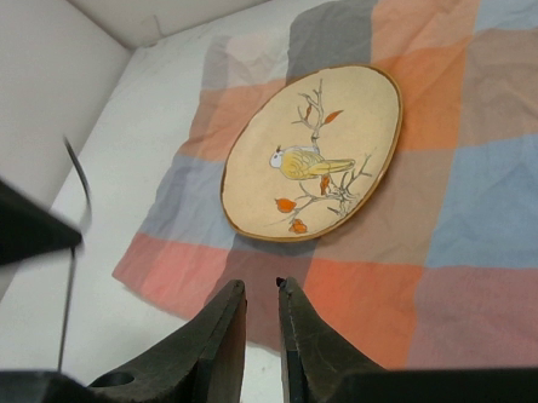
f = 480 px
Which is nearer the gripper: the cloth at (463, 265), or the plate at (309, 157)? The cloth is closer.
